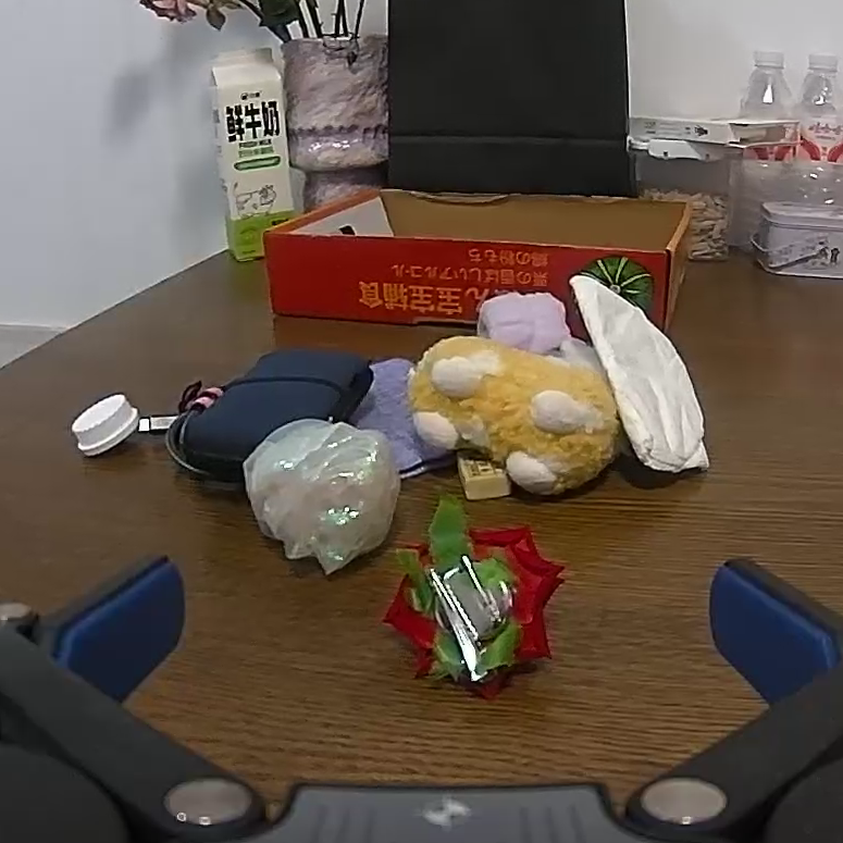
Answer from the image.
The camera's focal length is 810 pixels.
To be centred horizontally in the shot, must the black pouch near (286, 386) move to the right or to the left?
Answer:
right
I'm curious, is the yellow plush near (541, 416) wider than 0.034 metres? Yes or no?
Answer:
yes
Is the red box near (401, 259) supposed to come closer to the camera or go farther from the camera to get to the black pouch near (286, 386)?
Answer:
closer
